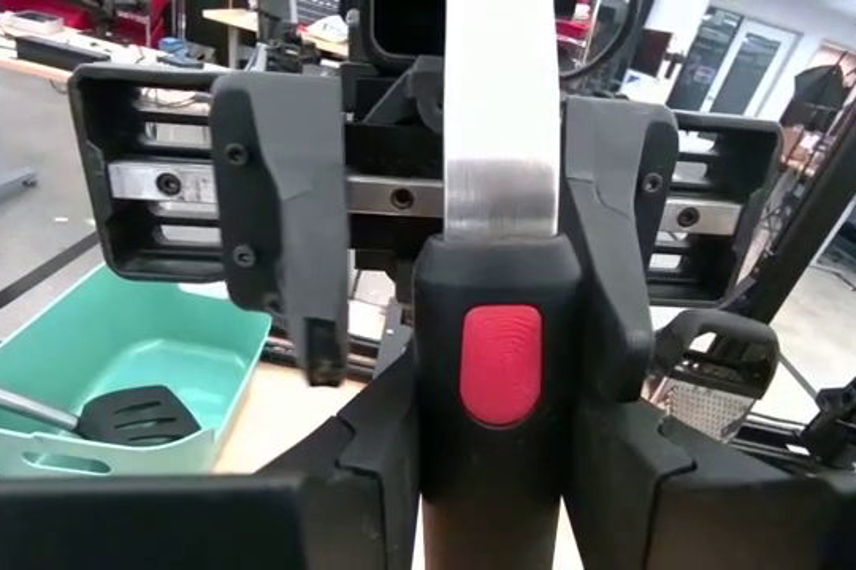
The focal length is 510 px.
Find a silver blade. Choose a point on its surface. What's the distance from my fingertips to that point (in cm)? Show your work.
Where the fingertips would meet: pixel (487, 379), depth ≈ 11.0 cm
Silver blade: pixel (503, 111), depth ≈ 7.7 cm
Ahead = object depth - fingertip depth = 7.7 - 11.0 = -3.3 cm
Right of the fingertips ≈ -0.1 cm
Down from the fingertips ≈ -4.6 cm
Distance = √(ahead² + right² + down²) = √((-3.3)² + (-0.1)² + (-4.6)²) = 5.7 cm
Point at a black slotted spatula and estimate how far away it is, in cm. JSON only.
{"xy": [135, 415], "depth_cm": 50.6}
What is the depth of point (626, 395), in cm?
7.6
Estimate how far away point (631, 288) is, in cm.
7.9
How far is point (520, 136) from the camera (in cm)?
7.6
